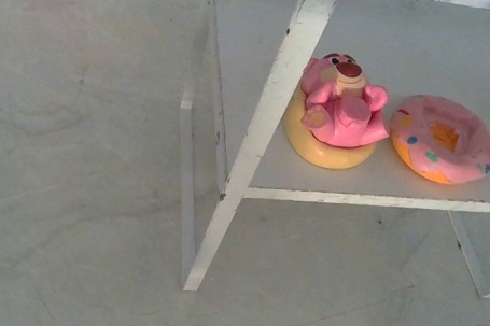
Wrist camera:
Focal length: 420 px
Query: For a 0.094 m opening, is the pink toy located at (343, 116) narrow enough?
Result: yes
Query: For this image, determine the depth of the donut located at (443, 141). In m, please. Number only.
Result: 0.24
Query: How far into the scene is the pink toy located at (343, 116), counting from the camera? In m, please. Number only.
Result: 0.21
